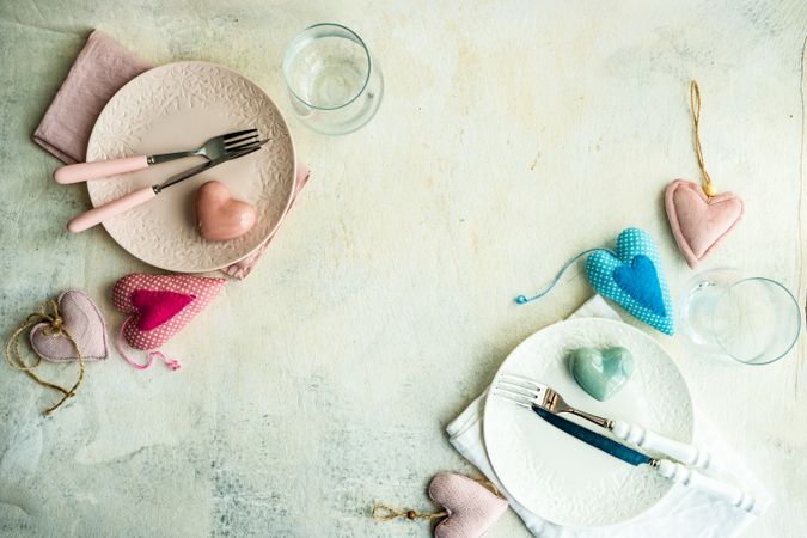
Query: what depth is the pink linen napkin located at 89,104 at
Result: Somewhere near 102.0 cm.
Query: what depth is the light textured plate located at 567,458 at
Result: Somewhere near 100.2 cm.
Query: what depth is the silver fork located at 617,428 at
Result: Somewhere near 96.8 cm.
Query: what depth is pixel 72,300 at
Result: Somewhere near 101.8 cm.
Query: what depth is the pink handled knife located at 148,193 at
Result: Somewhere near 98.4 cm.
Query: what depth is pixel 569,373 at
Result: Somewhere near 100.6 cm.
